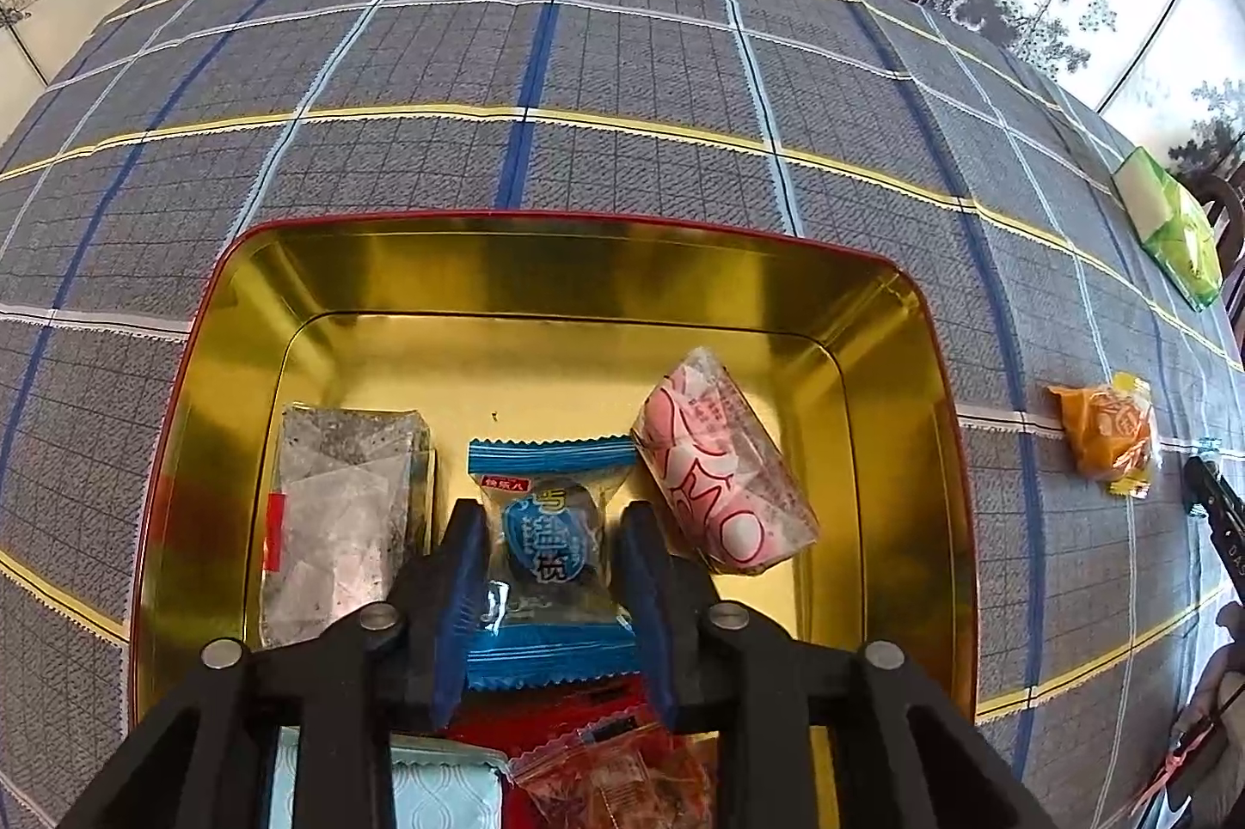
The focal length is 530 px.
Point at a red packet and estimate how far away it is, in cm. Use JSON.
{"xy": [609, 812], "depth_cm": 8.3}
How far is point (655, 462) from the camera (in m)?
0.119
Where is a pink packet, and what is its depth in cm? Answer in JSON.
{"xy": [720, 477], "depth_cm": 10.8}
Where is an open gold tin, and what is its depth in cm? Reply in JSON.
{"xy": [884, 331], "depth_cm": 12.2}
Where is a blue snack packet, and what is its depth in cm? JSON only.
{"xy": [548, 571], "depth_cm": 11.1}
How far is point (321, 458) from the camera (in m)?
0.111
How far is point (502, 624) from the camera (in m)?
0.110
